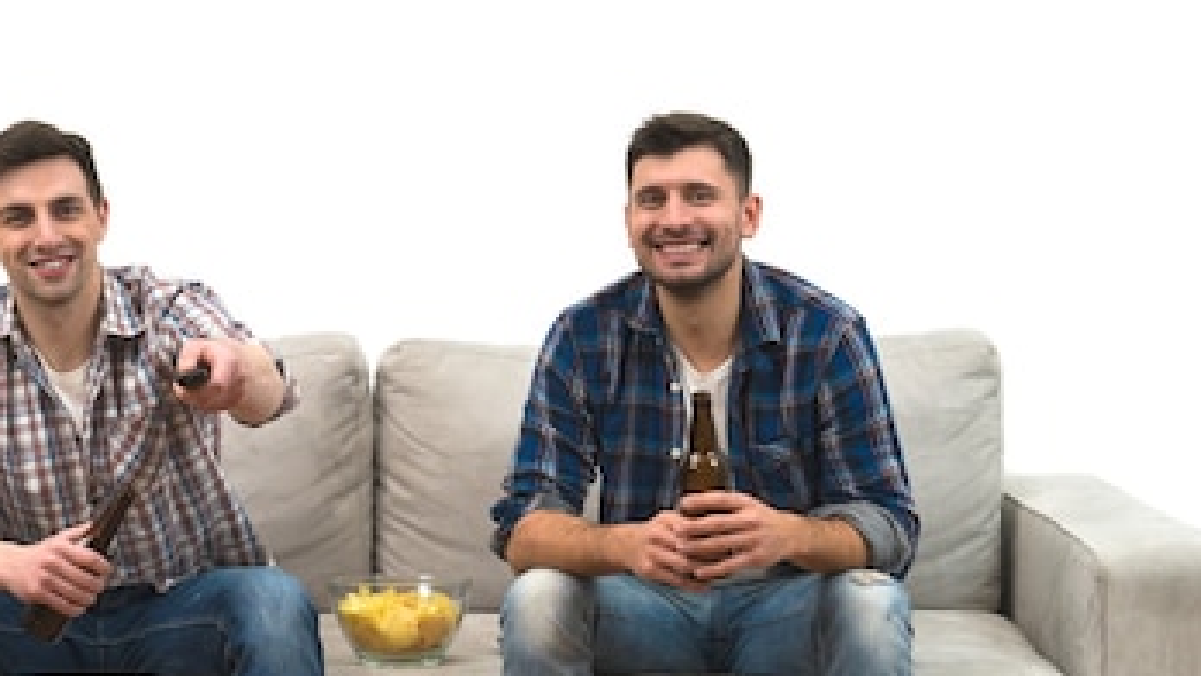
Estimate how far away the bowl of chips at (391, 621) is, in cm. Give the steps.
Endpoints: (333, 614), (464, 614)
Real span ≈ 16.9 cm
Span in pixels = 464 - 333 = 131 px
Focal length ≈ 2510 px
Depth = focal length * real span / span in pixels = 2510 * 16.9 / 131 = 323.8 cm
